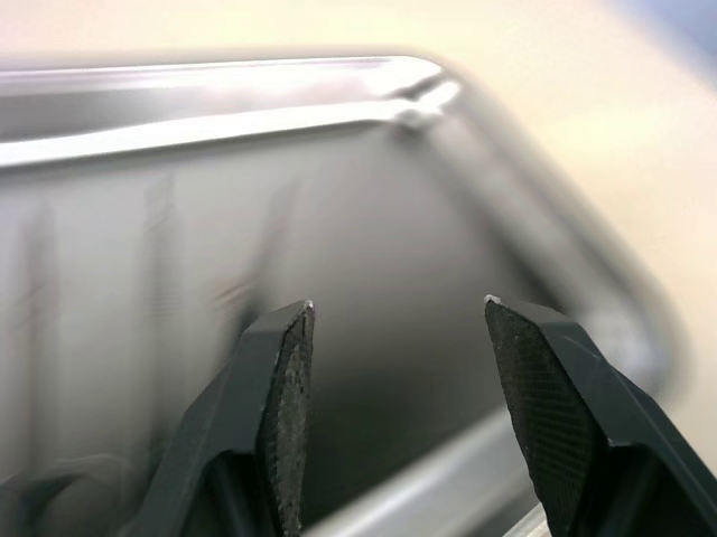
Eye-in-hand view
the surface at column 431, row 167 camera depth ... 24.9 cm.
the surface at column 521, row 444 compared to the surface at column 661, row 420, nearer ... The surface at column 661, row 420.
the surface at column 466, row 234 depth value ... 22.4 cm.
